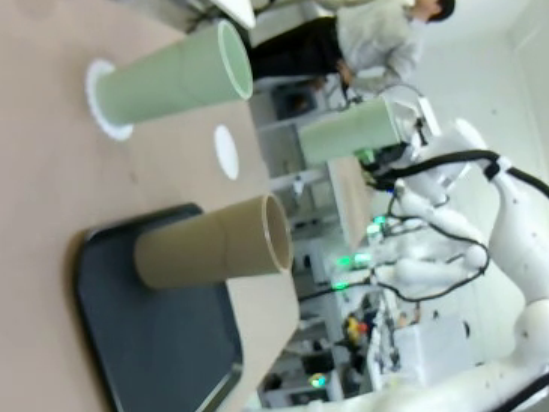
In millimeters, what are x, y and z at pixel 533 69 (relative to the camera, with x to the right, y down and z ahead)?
(2322, -1276, 4522)

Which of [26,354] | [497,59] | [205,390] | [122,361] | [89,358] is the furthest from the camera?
[497,59]

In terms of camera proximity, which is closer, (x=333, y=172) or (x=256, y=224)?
(x=256, y=224)

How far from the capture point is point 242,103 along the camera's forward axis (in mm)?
1153

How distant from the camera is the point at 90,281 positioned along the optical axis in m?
0.504

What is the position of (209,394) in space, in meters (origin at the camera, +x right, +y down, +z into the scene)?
(-0.084, 0.243, 0.680)

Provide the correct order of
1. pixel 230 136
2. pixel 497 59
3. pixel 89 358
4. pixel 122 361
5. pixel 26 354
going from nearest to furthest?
pixel 26 354 → pixel 89 358 → pixel 122 361 → pixel 230 136 → pixel 497 59

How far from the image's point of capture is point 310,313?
253.1cm

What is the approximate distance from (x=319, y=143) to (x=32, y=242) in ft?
2.007

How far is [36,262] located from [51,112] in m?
0.157

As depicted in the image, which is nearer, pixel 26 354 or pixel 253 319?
pixel 26 354

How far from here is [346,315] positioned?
8.007 feet

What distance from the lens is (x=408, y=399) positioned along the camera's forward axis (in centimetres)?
96.8

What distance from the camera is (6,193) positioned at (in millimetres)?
421

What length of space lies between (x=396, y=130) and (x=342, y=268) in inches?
69.07

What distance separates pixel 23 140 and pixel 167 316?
27.6cm

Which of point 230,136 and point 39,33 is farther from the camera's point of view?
point 230,136

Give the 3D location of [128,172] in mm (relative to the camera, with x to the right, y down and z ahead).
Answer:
(-170, -41, 628)

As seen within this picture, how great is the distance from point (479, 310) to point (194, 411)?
4245mm

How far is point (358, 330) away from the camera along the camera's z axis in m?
2.561

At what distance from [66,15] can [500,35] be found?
16.352 feet

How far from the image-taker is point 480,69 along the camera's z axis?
481.3cm

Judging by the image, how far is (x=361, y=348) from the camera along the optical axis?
2562mm
